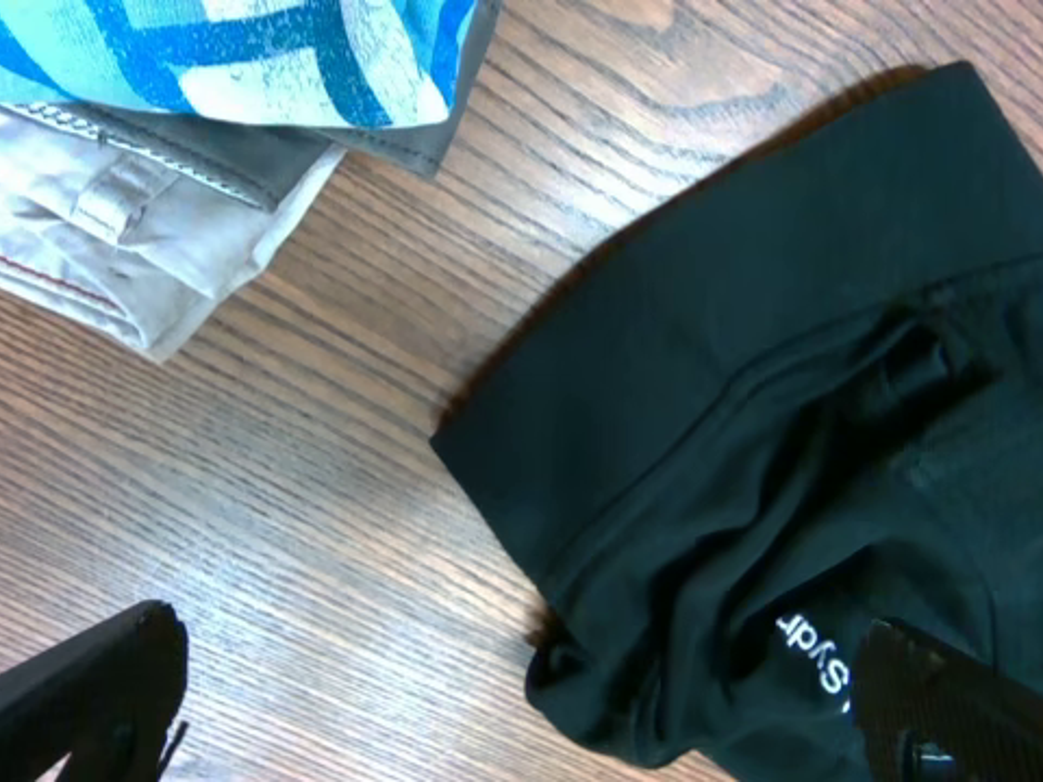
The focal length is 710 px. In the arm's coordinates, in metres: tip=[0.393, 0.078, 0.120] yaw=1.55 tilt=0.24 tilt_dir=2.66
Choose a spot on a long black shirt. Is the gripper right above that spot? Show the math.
Long black shirt: at (870, 392)
Where the gripper would land: (477, 412)
Offset right in the image ≈ 0.114 m
Offset up in the image ≈ 0.007 m
Image right, in the arm's axes = (cos(yaw), sin(yaw)) = (cos(1.55), sin(1.55)) = (0.021, 1.000)
Image up, in the arm's axes = (-sin(yaw), cos(yaw)) = (-1.000, 0.021)
Move = offset right × image right + offset up × image up = 0.114 × (0.021, 1.000) + 0.007 × (-1.000, 0.021) = (-0.005, 0.114) m
Goal = tip + move = (0.393, 0.078) + (-0.005, 0.114) = (0.388, 0.192) m
Length of the move = √((-0.005)² + 0.114²) = 0.114 m
Lined up (within 0.02 m)? 0.114 ≥ 0.02, so no
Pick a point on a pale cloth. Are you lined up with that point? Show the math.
Pale cloth: at (85, 196)
Where the gripper would land: (477, 412)
Offset right in the image ≈ -0.086 m
Offset up in the image ≈ 0.059 m
Image right, in the arm's axes = (cos(yaw), sin(yaw)) = (cos(1.55), sin(1.55)) = (0.021, 1.000)
Image up, in the arm's axes = (-sin(yaw), cos(yaw)) = (-1.000, 0.021)
Move = offset right × image right + offset up × image up = -0.086 × (0.021, 1.000) + 0.059 × (-1.000, 0.021) = (-0.061, -0.085) m
Goal = tip + move = (0.393, 0.078) + (-0.061, -0.085) = (0.332, -0.007) m
Length of the move = √((-0.061)² + (-0.085)²) = 0.105 m
Lined up (within 0.02 m)? 0.105 ≥ 0.02, so no
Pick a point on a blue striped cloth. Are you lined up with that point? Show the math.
Blue striped cloth: at (240, 53)
Where the gripper would land: (477, 412)
Offset right in the image ≈ -0.041 m
Offset up in the image ≈ 0.080 m
Image right, in the arm's axes = (cos(yaw), sin(yaw)) = (cos(1.55), sin(1.55)) = (0.021, 1.000)
Image up, in the arm's axes = (-sin(yaw), cos(yaw)) = (-1.000, 0.021)
Move = offset right × image right + offset up × image up = -0.041 × (0.021, 1.000) + 0.080 × (-1.000, 0.021) = (-0.081, -0.039) m
Goal = tip + move = (0.393, 0.078) + (-0.081, -0.039) = (0.312, 0.039) m
Length of the move = √((-0.081)² + (-0.039)²) = 0.090 m
Lined up (within 0.02 m)? 0.090 ≥ 0.02, so no
